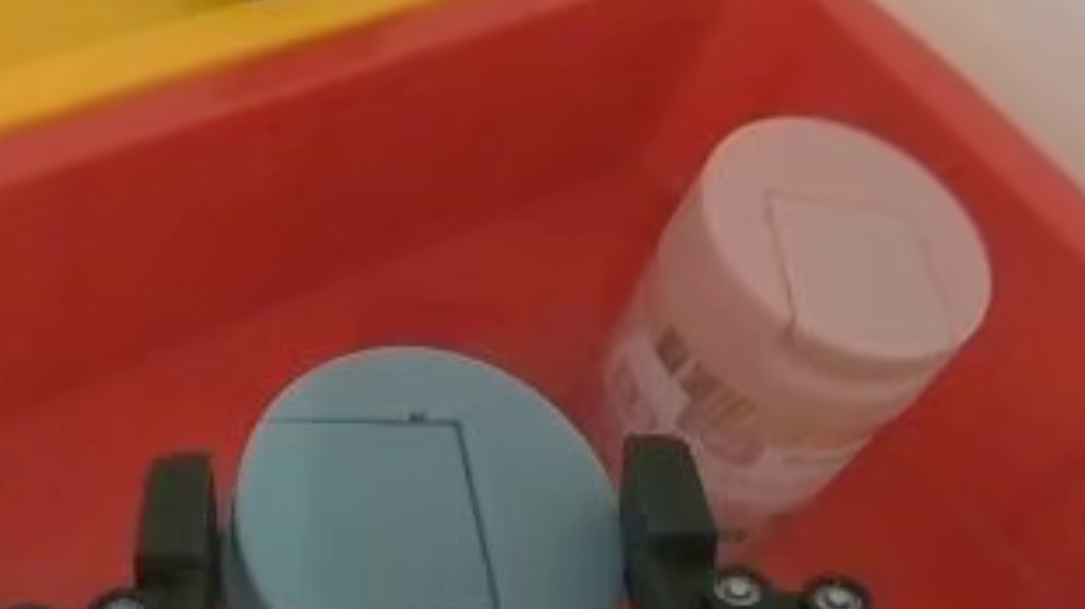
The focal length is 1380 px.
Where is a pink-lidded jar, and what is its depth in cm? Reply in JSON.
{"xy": [813, 278], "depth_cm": 21.1}
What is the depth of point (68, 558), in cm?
24.3
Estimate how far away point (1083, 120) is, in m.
0.316
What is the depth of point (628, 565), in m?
0.168
